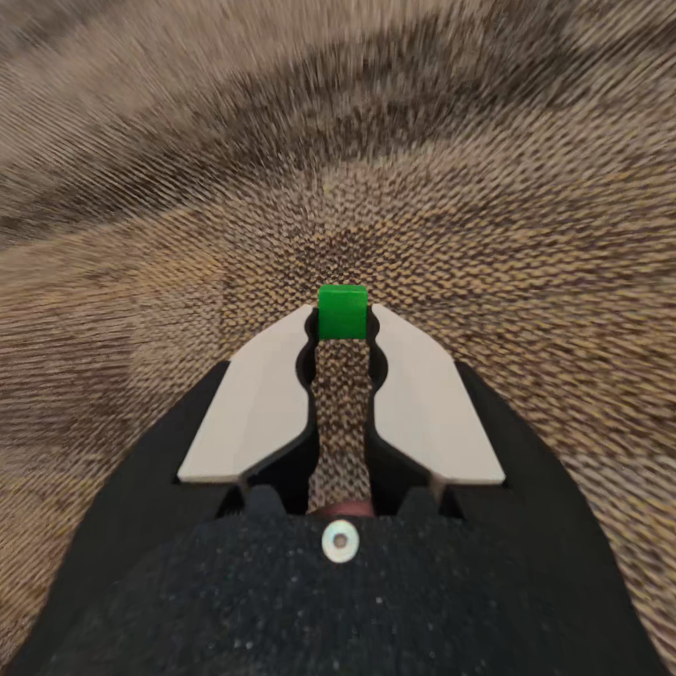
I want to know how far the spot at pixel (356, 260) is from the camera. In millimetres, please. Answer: The spot at pixel (356, 260) sits about 260 millimetres away.
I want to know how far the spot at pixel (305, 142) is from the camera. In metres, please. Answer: Roughly 0.292 metres.
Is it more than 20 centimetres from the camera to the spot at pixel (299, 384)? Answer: no
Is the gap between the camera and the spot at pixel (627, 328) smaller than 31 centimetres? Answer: yes
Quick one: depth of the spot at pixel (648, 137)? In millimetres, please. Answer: The depth is 206 millimetres.
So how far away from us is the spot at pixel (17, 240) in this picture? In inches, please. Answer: Roughly 16.1 inches.
